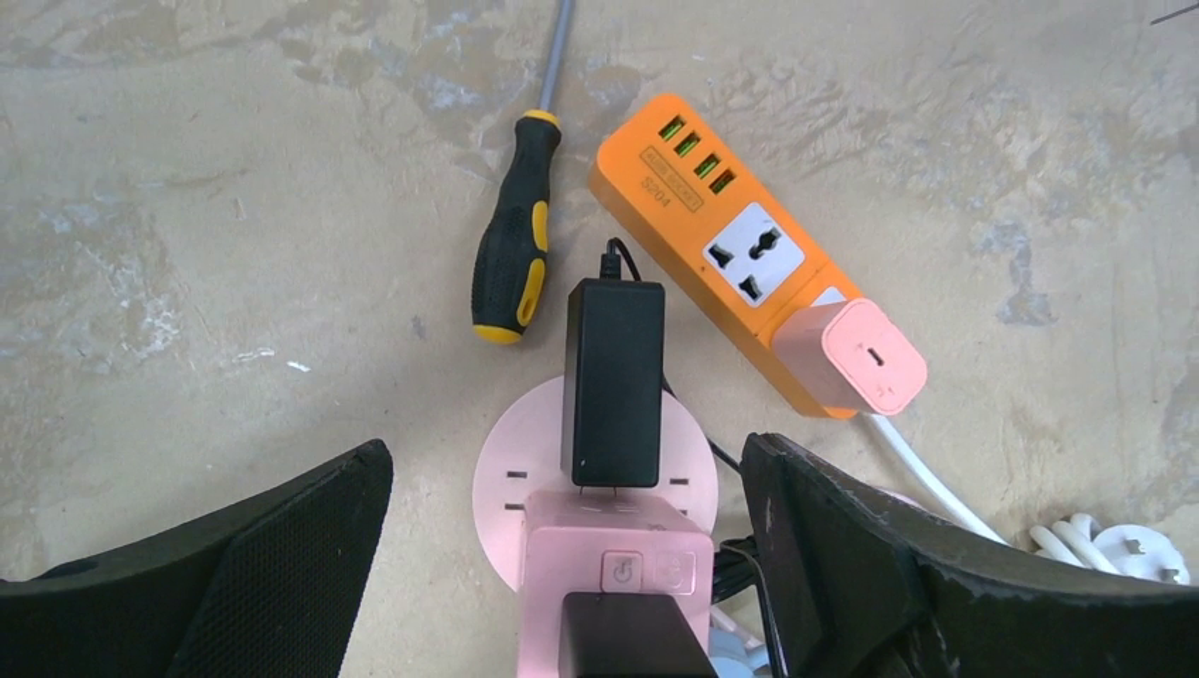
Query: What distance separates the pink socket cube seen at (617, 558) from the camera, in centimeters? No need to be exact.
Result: 18
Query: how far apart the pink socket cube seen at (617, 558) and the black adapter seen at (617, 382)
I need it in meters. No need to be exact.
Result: 0.06
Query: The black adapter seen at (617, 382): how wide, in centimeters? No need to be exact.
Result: 3
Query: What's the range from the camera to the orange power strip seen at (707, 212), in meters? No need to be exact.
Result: 0.26
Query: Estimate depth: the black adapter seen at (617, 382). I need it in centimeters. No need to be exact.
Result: 20
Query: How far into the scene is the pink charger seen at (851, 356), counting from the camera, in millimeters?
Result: 215
